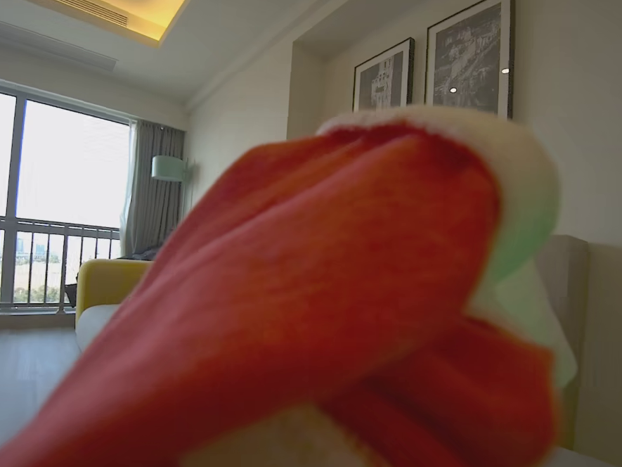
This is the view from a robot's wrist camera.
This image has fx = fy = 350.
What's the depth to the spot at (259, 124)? Approx. 2427 millimeters
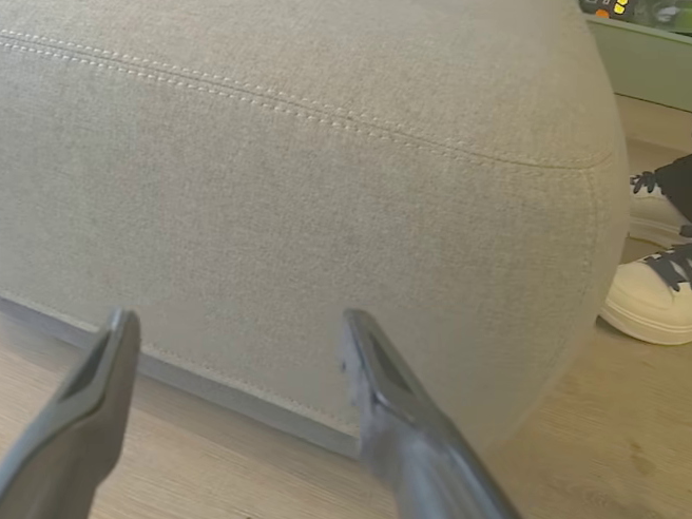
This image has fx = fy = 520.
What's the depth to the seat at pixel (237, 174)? Approx. 298 millimeters
